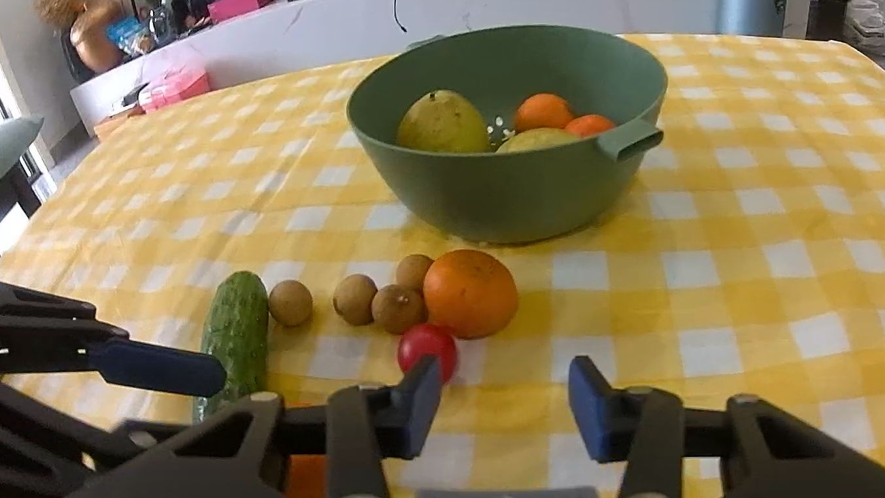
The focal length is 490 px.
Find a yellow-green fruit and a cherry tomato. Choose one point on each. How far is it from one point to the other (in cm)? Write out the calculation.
Yellow-green fruit: at (441, 121), depth ≈ 28.9 cm
Cherry tomato: at (423, 340), depth ≈ 22.0 cm
Offset across the image ≈ 11.9 cm
Depth offset = 28.9 - 22.0 = 6.9 cm
Distance = √(offset across the image² + depth offset²) = √(11.9² + 6.9²) = 13.8 cm
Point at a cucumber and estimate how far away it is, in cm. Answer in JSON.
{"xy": [234, 336], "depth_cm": 21.5}
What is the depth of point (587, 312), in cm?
24.8
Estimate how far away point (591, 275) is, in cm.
26.7
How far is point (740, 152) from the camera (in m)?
0.340
